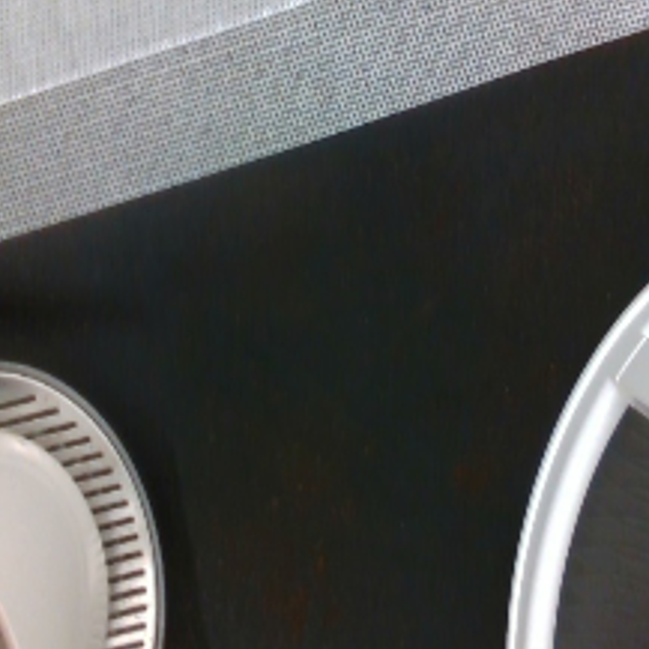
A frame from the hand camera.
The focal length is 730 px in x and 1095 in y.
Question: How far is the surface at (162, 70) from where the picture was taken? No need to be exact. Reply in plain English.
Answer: Around 351 millimetres.

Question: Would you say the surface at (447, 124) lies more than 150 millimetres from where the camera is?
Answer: yes

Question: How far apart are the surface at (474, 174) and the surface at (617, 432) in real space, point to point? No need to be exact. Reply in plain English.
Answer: About 104 millimetres.

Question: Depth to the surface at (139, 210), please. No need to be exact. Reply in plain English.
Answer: The surface at (139, 210) sits about 355 millimetres away.

